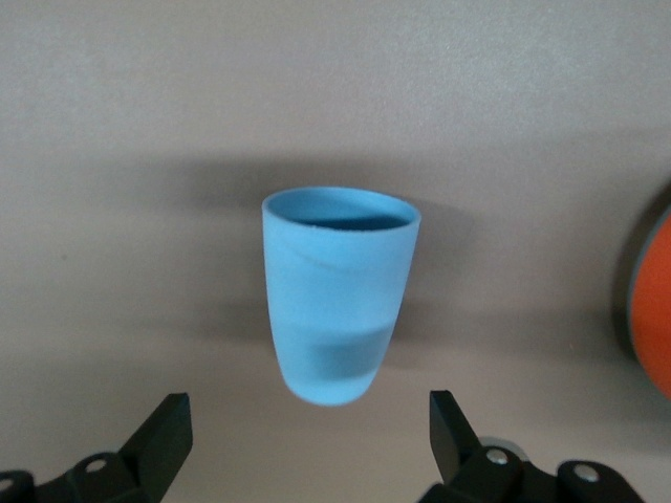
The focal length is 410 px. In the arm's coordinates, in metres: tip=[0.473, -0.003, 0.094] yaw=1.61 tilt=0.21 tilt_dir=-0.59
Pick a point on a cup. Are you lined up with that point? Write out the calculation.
Cup: at (339, 243)
Where the gripper would land: (325, 351)
Offset right in the picture ≈ 0.008 m
Offset up in the picture ≈ 0.057 m
Picture right, in the arm's axes = (cos(yaw), sin(yaw)) = (cos(1.61), sin(1.61)) = (-0.039, 0.999)
Picture up, in the arm's axes = (-sin(yaw), cos(yaw)) = (-0.999, -0.039)
Move = offset right × picture right + offset up × picture up = 0.008 × (-0.039, 0.999) + 0.057 × (-0.999, -0.039) = (-0.057, 0.006) m
Target = tip + move = (0.473, -0.003) + (-0.057, 0.006) = (0.416, 0.003) m
Distance to move = √((-0.057)² + 0.006²) = 0.057 m
Lined up (within 0.02 m)? 0.057 ≥ 0.02, so no
